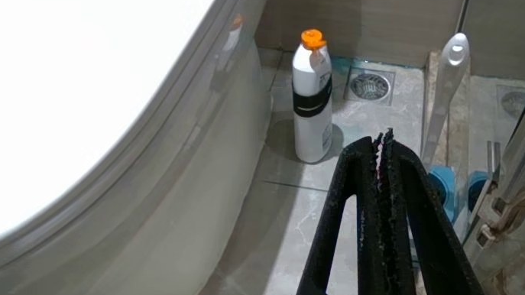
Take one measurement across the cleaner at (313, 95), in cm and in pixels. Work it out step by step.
True size: about 6.0 cm
Opposite edges: (293, 95), (331, 95)
Apparent size = 331 - 293 = 38 px
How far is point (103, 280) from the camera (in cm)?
53.5
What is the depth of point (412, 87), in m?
1.02
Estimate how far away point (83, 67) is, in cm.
42.8
